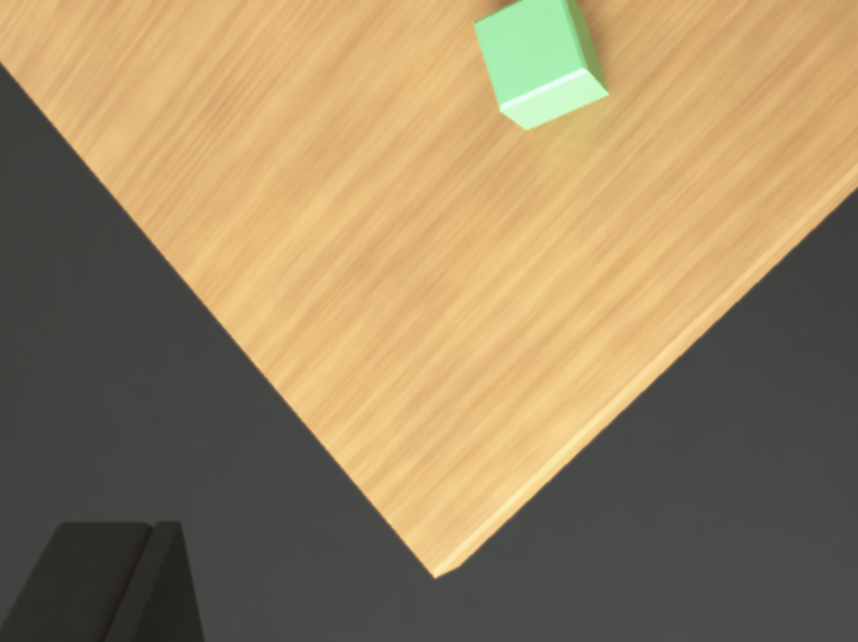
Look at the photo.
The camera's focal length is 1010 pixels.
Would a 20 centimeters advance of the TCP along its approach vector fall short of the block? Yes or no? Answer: Yes
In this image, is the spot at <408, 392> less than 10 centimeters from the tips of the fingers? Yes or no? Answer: No
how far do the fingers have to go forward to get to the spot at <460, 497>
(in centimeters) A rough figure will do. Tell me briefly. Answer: About 24 centimeters.
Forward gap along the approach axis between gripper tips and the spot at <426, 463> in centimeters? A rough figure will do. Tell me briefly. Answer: Roughly 25 centimeters.
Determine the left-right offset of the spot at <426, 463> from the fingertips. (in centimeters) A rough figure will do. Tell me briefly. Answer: Estimate: 3 centimeters left.
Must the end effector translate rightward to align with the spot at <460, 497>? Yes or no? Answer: No
